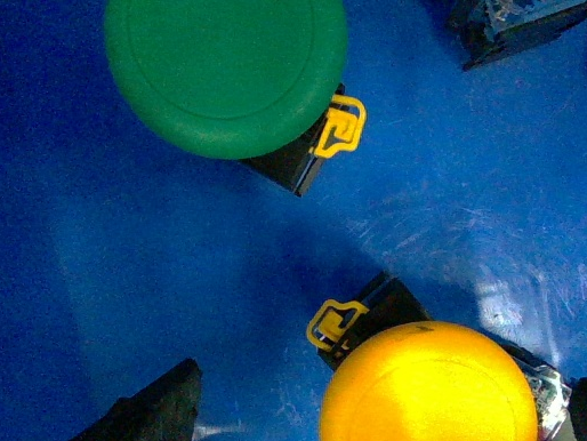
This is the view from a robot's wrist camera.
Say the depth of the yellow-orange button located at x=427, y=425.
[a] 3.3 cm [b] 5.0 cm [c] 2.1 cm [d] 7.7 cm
[d]
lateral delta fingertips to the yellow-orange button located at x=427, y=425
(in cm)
0.6 cm to the right.
